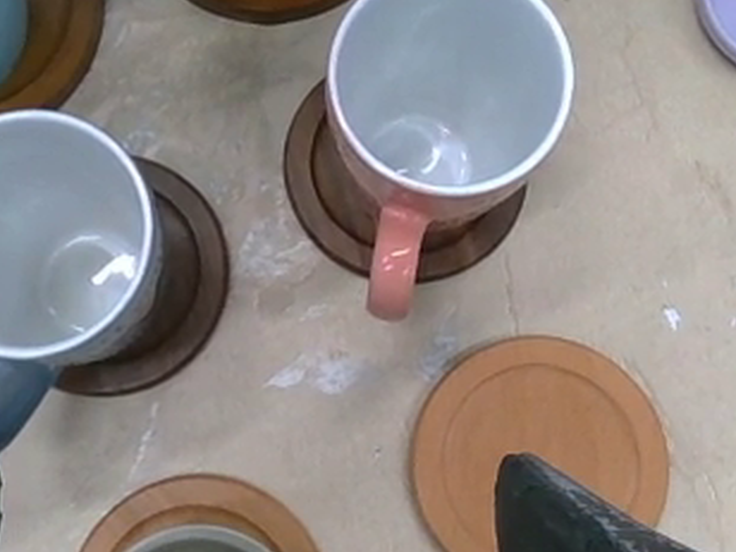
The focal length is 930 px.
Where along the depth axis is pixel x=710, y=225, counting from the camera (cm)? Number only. 35.7
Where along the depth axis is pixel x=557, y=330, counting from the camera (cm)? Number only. 34.5
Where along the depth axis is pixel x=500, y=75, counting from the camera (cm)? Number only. 29.6
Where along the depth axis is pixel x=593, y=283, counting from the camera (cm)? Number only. 34.9
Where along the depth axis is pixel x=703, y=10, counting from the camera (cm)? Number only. 36.8
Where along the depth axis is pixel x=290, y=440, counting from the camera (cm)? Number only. 33.0
